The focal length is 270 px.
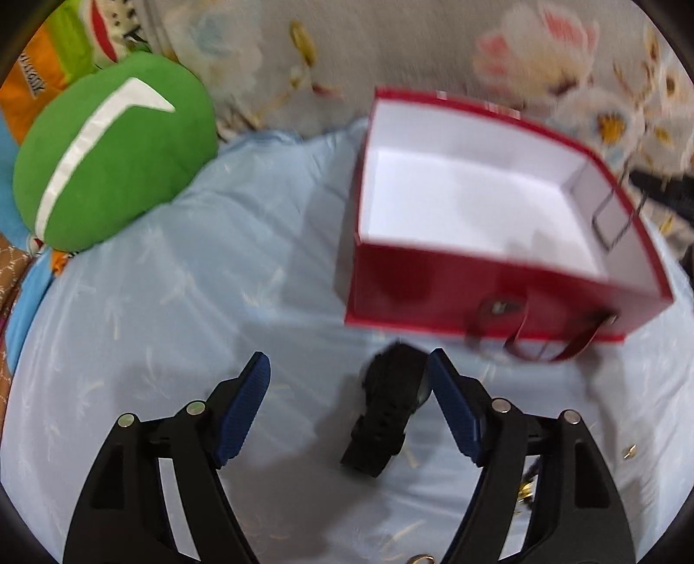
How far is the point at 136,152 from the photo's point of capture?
239 millimetres

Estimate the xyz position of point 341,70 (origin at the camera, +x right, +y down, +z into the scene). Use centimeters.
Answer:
(-0.7, -27.1, 26.4)

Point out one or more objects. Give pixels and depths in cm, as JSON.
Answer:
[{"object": "blue sheet", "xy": [174, 313], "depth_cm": 19.1}, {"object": "black watch", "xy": [388, 412], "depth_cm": 12.8}]

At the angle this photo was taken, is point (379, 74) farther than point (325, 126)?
No

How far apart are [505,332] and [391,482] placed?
0.137m

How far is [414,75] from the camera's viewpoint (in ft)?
0.862

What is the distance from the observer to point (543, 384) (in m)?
0.159

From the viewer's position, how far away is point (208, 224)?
0.253m

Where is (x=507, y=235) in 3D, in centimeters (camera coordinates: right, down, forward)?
(17.0, -4.9, 24.3)

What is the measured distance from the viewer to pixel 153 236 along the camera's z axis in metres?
0.249

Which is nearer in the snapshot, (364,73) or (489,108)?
(489,108)

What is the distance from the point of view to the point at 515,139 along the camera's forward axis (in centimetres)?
25.7

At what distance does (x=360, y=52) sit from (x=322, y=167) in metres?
0.166

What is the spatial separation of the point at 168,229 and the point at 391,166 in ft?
0.901

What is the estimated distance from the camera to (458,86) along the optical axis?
262 mm

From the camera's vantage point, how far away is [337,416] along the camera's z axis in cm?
15.3

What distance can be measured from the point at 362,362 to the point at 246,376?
0.100m

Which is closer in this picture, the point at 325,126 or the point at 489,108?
the point at 489,108
